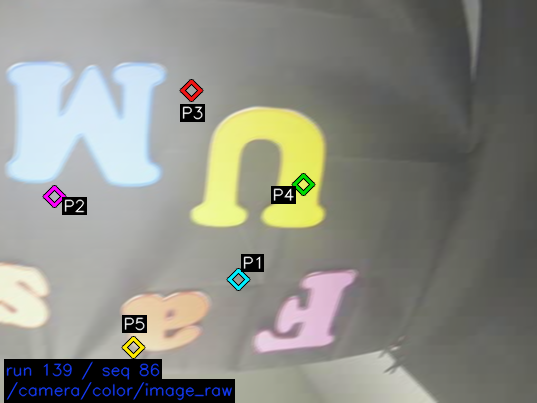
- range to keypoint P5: 1034 millimeters.
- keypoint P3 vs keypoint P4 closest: Keypoint P3.
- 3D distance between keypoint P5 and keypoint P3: 826 millimeters.
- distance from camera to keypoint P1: 1051 millimeters.
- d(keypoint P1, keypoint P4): 331 millimeters.
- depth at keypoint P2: 807 millimeters.
